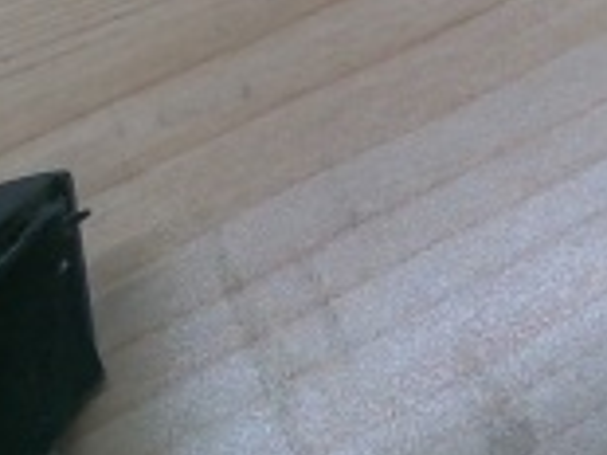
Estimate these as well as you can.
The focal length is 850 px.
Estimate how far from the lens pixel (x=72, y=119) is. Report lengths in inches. 4.5 in.
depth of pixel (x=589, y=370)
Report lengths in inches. 3.7 in.
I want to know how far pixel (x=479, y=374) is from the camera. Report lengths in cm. 9.6 cm.
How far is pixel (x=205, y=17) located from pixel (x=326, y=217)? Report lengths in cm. 3.5 cm.
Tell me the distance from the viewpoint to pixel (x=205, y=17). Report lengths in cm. 11.8 cm.
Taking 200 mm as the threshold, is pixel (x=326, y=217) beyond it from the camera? Nope.
